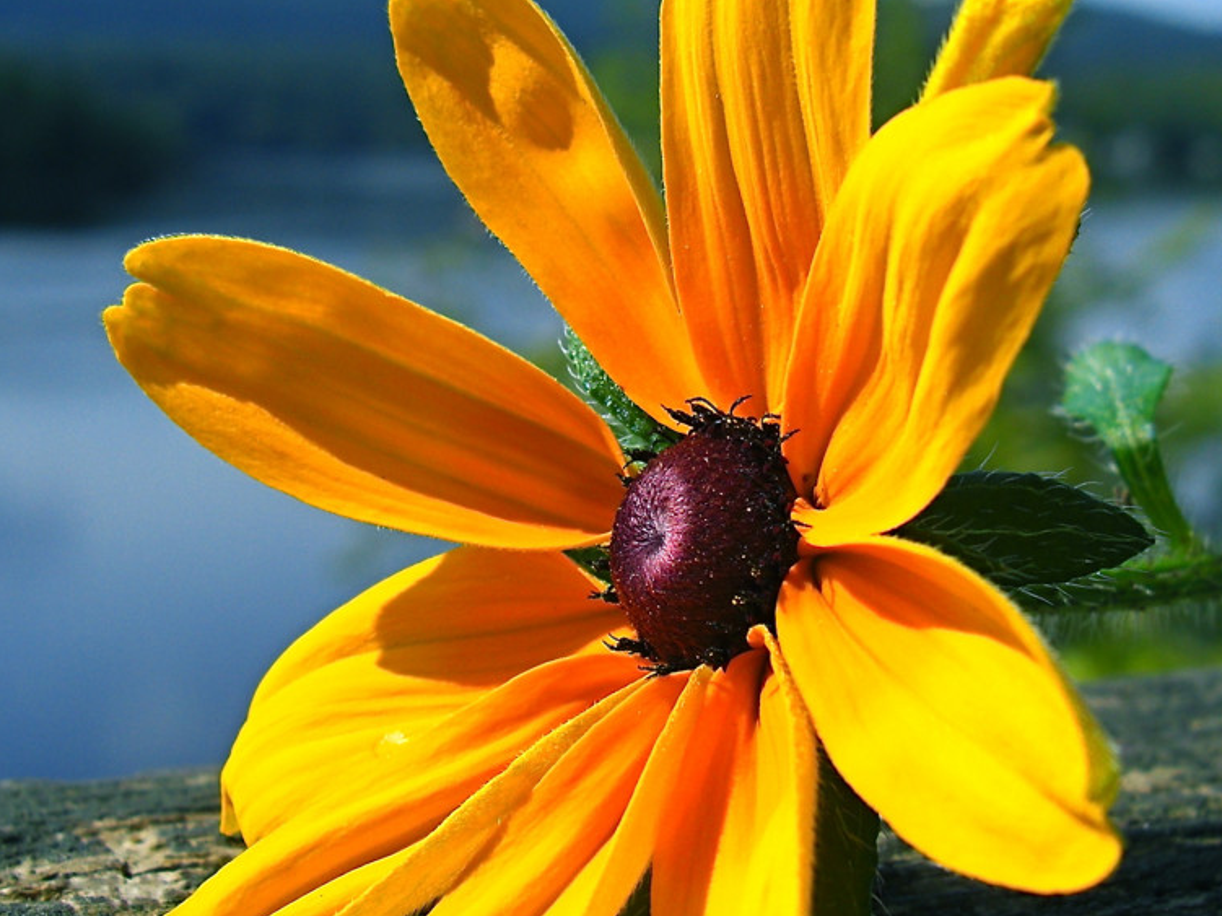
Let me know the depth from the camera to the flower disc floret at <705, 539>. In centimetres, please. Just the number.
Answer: 12.6
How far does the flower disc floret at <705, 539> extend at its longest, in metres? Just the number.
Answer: 0.015
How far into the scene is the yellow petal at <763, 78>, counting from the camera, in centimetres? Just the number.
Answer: 12.9
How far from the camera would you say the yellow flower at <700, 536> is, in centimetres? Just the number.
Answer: 12.6
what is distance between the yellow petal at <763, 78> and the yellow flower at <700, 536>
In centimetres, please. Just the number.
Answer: 2.7
